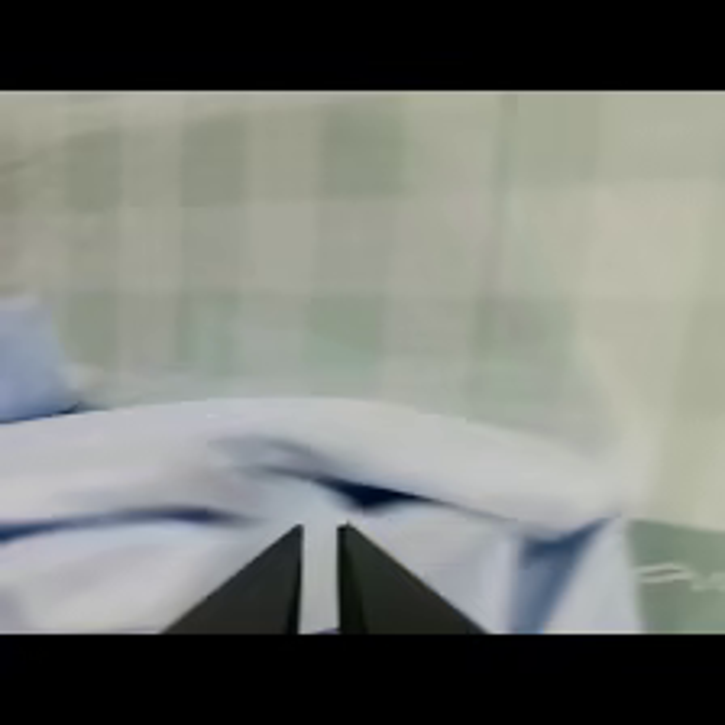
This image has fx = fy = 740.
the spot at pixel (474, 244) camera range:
29.4 cm.
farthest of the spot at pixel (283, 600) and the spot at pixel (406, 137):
The spot at pixel (406, 137).
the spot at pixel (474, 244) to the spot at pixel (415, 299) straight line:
3.2 cm.
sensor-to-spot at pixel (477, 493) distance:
30.3 cm.
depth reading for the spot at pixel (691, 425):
26.2 cm.
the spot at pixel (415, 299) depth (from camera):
30.9 cm.
